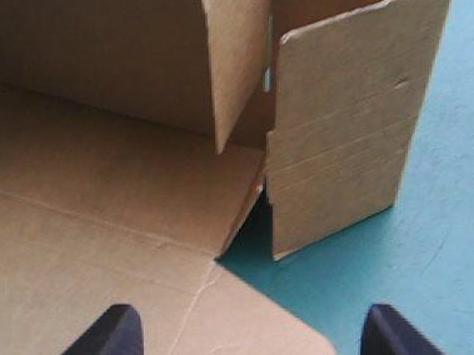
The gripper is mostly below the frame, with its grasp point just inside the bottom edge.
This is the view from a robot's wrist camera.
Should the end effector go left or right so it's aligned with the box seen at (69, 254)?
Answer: Left, that's it.
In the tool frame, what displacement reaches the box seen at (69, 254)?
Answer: Go 12.0 cm left, 12.1 cm down and 27.8 cm forward.
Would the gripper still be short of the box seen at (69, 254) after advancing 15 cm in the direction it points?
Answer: Yes
